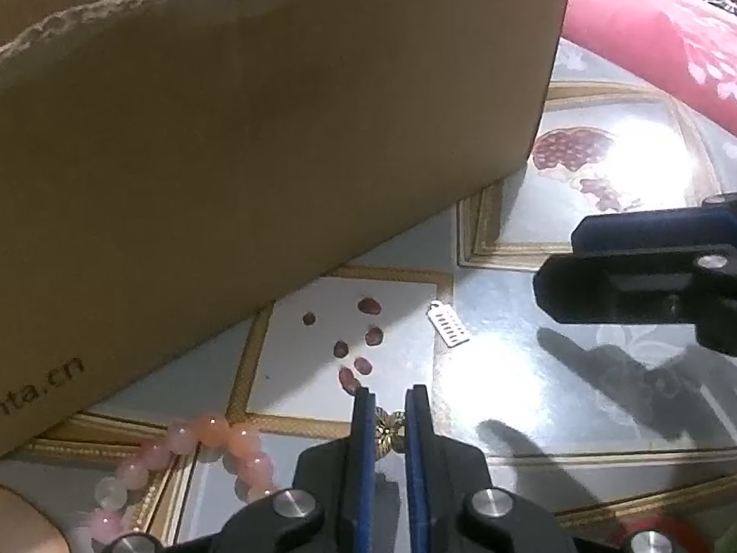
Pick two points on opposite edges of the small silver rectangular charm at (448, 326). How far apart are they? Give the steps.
Real size ≈ 1.8 cm
Edge pixels: (432, 300), (460, 345)
Size in pixels = √((460 − 432)² + (345 − 300)²) = 53 px
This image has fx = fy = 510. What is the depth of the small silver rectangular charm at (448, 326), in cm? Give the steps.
Depth = focal length × real size ÷ size in pixels = 510 × 1.8 ÷ 53 = 17.3 cm
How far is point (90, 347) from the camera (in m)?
0.13
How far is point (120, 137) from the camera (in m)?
0.10
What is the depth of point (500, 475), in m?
0.13
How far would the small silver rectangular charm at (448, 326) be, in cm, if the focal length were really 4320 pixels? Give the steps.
Depth = focal length × real size ÷ size in pixels = 4320 × 1.8 ÷ 53 = 146.7 cm
